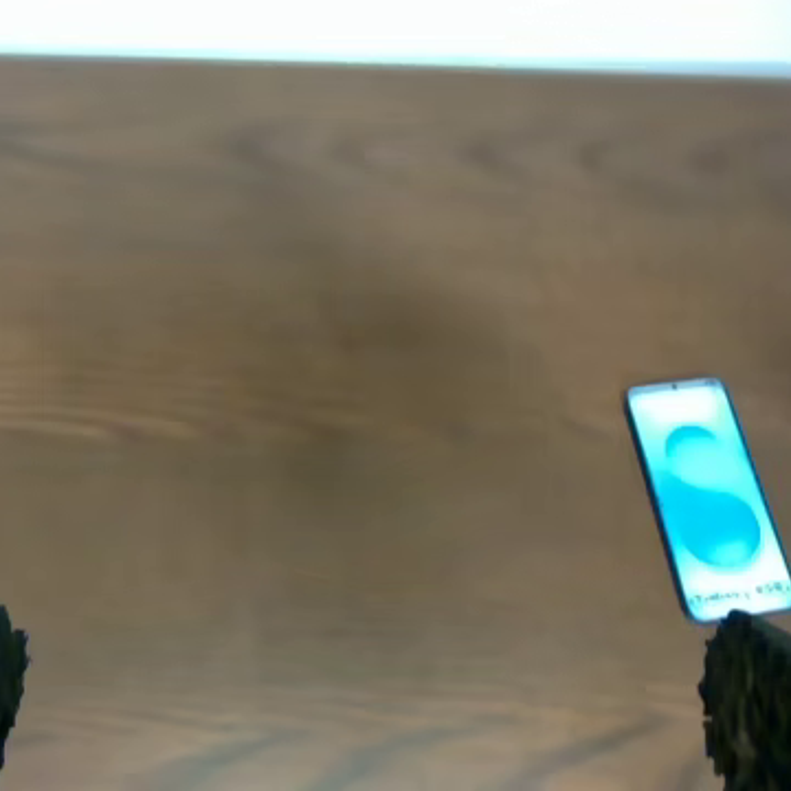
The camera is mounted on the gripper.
The camera's distance to the phone at [728, 563] comes out to 0.460 metres.
Measured against the claw, the phone at [728, 563] lies right.
